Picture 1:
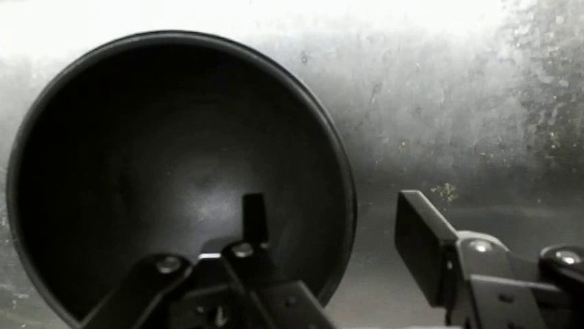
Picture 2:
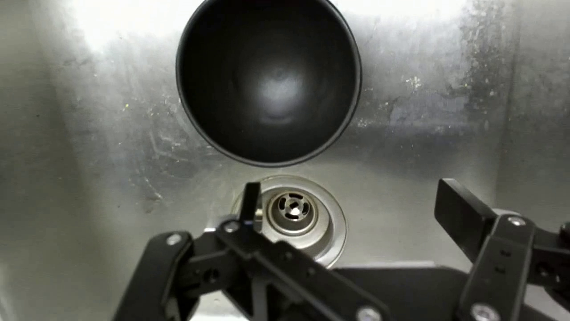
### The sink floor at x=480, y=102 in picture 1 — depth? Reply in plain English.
The distance from the camera to the sink floor at x=480, y=102 in picture 1 is 20.7cm.

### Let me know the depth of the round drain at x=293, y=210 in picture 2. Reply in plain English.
The round drain at x=293, y=210 in picture 2 sits 31.2cm from the camera.

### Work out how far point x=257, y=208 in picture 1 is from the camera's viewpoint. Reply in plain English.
The camera sees point x=257, y=208 in picture 1 at a depth of 15.1cm.

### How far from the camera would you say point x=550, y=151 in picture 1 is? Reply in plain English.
Looking through the camera, point x=550, y=151 in picture 1 is about 21.0cm away.

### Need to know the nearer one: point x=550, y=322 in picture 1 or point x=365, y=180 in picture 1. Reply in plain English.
For point x=550, y=322 in picture 1 versus point x=365, y=180 in picture 1, closer to the camera is point x=550, y=322 in picture 1.

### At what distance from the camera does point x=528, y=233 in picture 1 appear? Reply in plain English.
The z-distance from the camera to point x=528, y=233 in picture 1 is 21.7cm.

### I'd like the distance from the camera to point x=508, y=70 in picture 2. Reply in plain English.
Seen from the camera, point x=508, y=70 in picture 2 lies at a depth of 22.7cm.

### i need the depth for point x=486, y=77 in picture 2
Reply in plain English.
Point x=486, y=77 in picture 2 lies at roughly 23.5cm from the camera.

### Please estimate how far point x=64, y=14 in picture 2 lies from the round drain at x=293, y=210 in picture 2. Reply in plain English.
The 3D distance between point x=64, y=14 in picture 2 and the round drain at x=293, y=210 in picture 2 comes to 24.6cm.

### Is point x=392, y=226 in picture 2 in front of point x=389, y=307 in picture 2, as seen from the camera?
no

